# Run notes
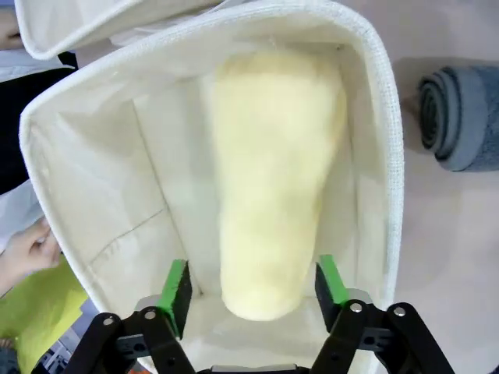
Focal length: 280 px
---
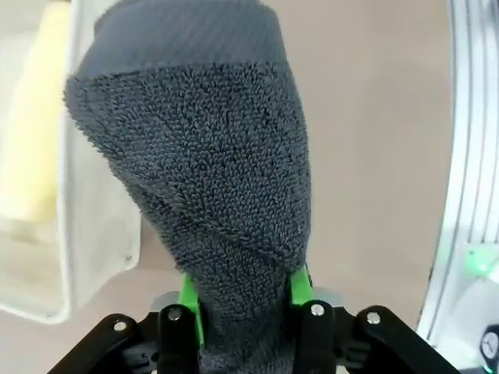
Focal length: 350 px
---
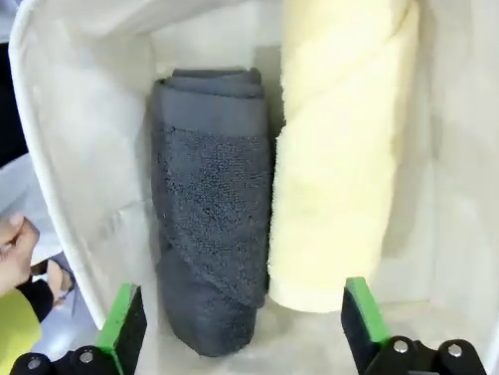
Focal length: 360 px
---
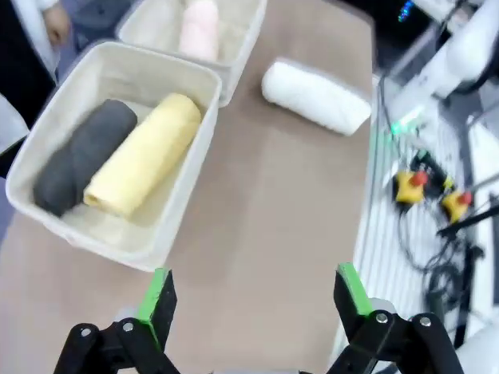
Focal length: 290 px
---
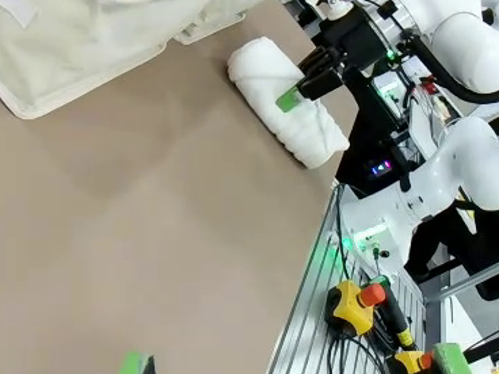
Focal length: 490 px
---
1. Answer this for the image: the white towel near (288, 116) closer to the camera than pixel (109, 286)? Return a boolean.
False
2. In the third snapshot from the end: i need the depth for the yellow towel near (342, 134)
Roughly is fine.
7 inches.
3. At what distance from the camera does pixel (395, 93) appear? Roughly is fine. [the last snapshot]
80 inches.
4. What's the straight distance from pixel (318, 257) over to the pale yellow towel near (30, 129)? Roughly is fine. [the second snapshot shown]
12 inches.
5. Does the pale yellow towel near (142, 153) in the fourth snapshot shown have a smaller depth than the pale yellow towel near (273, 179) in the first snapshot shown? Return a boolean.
False
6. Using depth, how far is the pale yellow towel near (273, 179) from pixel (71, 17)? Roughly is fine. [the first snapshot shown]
9 inches.
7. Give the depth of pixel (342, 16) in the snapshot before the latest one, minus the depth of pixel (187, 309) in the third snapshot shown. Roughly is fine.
21 inches.
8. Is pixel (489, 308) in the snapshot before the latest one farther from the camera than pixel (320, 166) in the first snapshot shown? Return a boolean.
True
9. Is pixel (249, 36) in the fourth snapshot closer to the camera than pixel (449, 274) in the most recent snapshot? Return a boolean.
True
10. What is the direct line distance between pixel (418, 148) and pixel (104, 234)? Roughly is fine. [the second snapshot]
12 inches.
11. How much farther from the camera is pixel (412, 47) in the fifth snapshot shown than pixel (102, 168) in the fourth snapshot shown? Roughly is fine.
11 inches.
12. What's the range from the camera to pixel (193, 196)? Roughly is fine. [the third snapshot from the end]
8 inches.
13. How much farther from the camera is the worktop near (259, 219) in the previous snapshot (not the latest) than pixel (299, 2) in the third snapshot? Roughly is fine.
12 inches.
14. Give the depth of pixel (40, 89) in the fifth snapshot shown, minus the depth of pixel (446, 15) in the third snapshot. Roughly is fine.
8 inches.
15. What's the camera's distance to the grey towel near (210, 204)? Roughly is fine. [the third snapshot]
8 inches.
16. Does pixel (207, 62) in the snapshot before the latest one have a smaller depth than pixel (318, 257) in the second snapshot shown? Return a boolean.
False
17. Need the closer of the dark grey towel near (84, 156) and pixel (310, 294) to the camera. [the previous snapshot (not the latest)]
The dark grey towel near (84, 156).
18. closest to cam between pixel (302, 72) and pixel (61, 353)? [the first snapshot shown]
Pixel (302, 72).
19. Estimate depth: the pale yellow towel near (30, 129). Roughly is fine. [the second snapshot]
11 inches.
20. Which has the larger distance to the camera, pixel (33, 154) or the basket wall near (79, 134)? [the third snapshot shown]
The basket wall near (79, 134).
